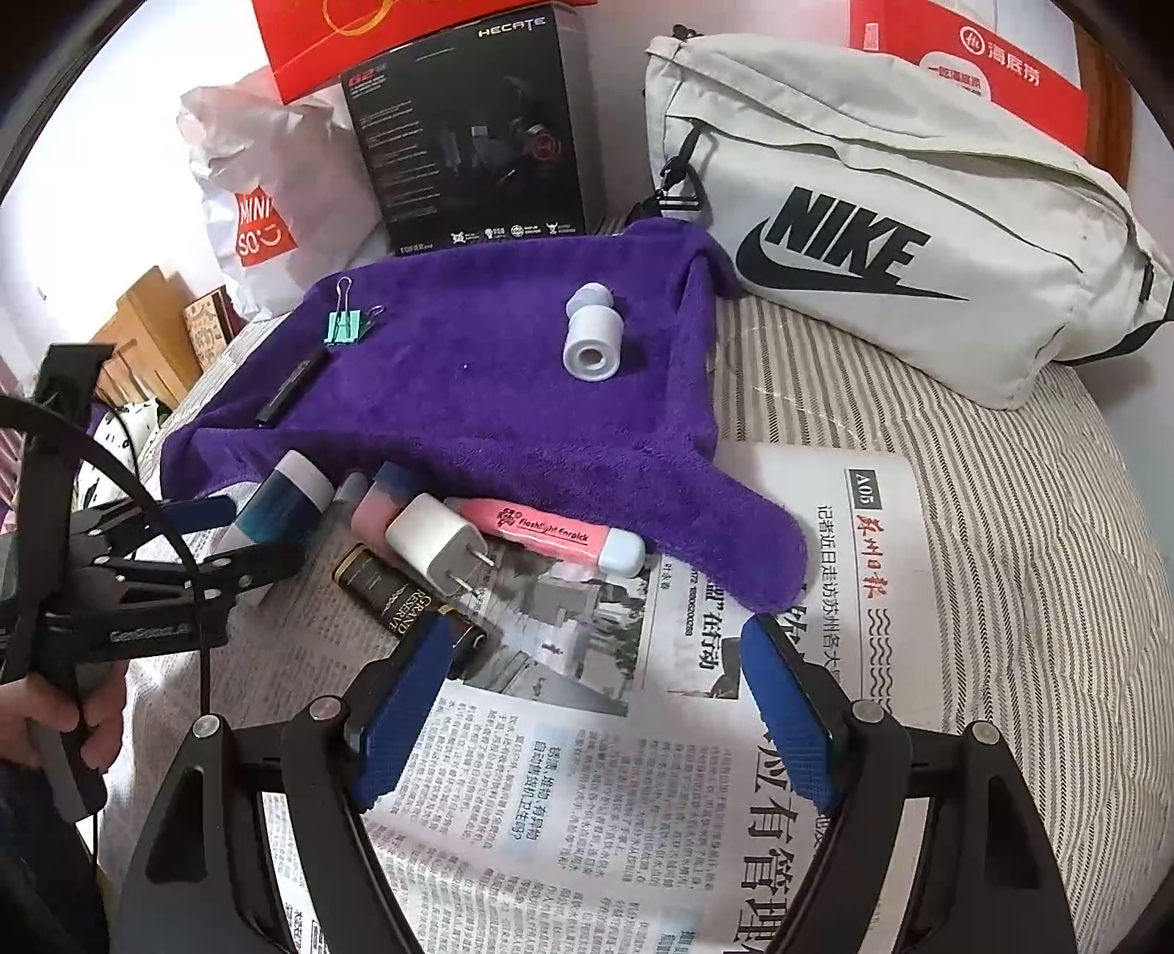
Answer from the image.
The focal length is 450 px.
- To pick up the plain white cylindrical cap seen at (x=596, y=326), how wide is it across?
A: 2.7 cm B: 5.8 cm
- A
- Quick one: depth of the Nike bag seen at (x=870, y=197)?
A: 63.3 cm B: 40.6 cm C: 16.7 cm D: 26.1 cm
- C
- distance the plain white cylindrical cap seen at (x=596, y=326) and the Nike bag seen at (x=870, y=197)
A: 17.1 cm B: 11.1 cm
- A
